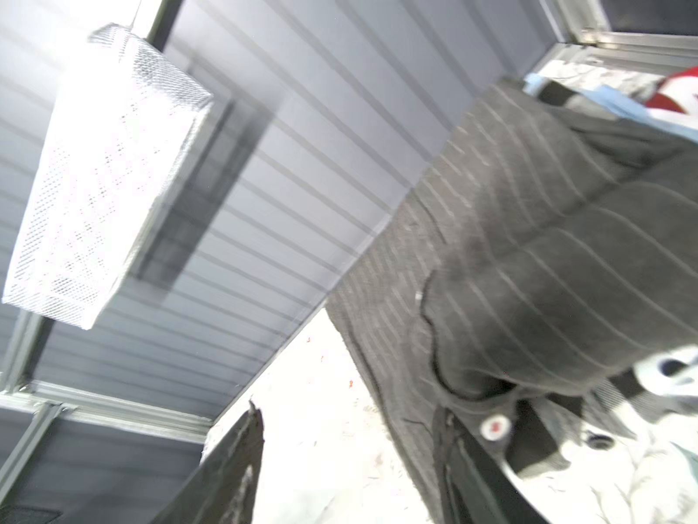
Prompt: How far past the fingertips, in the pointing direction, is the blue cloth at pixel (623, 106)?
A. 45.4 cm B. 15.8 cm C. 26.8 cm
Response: B

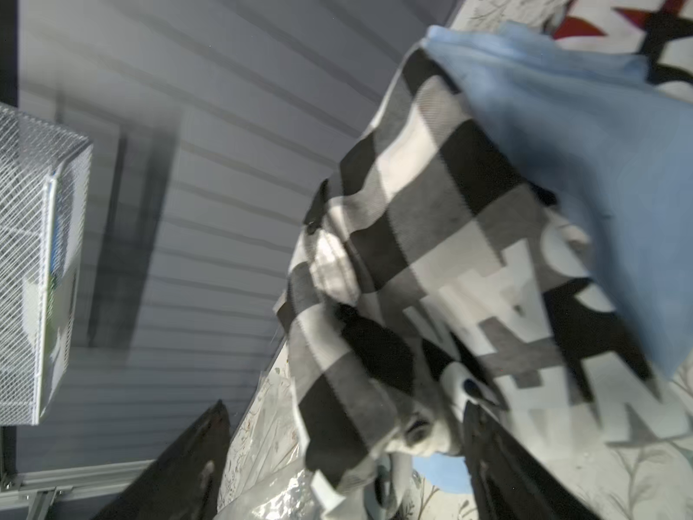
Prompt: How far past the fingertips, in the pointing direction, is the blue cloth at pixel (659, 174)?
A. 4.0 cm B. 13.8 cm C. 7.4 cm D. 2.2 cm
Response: A

